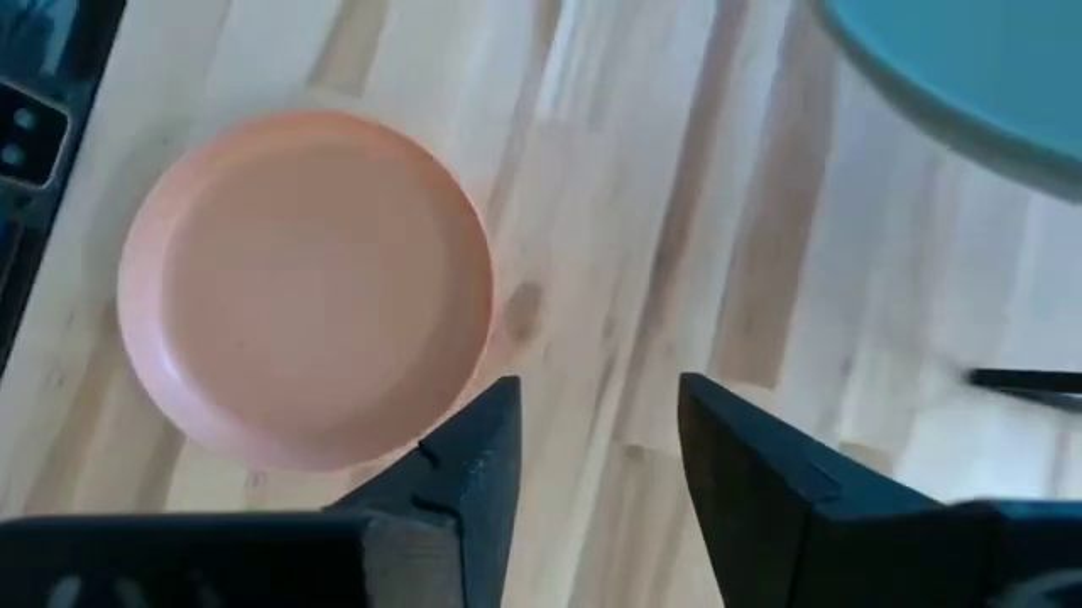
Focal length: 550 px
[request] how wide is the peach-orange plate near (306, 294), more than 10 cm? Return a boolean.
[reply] True
